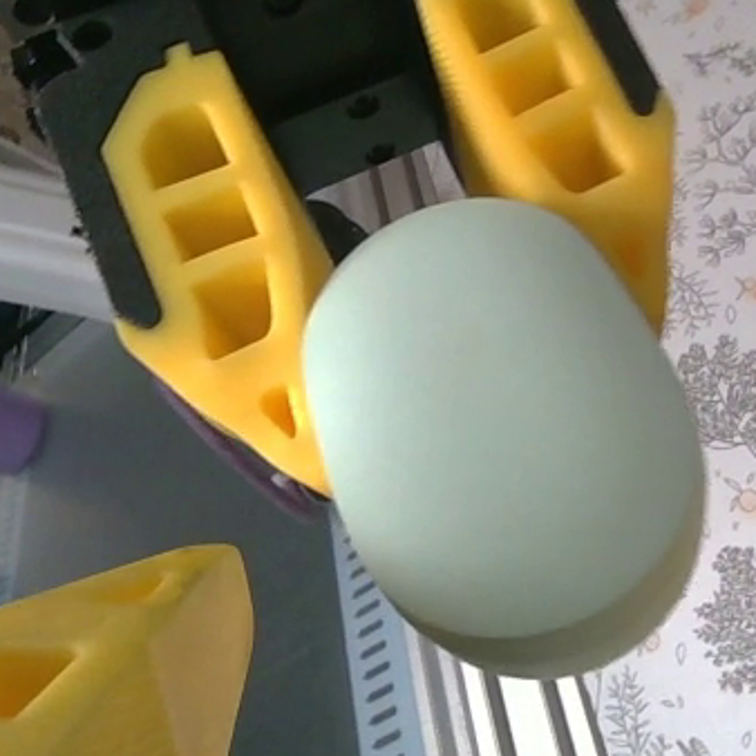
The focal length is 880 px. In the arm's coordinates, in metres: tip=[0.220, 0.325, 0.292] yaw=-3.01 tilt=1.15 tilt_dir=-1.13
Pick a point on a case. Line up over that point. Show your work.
Case: pixel (504, 430)
Spot straight below the gripper: (520, 582)
Error right in the picture ~ 0.005 m
Error up in the picture ~ 0.012 m
Picture right, in the arm's axes = (cos(yaw), sin(yaw)) = (cos(-3.01), sin(-3.01)) = (-0.991, -0.131)
Picture up, in the arm's axes = (-sin(yaw), cos(yaw)) = (0.131, -0.991)
Move = error right * picture right + error up * picture up = 0.005 * (-0.991, -0.131) + 0.012 * (0.131, -0.991) = (-0.003, -0.013) m
New position = tip + move = (0.220, 0.325) + (-0.003, -0.013) = (0.217, 0.312) m
Distance to move = sqrt((-0.003)**2 + (-0.013)**2) = 0.013 m
Already lined up (within 0.02 m)? 0.013 < 0.02, so yes
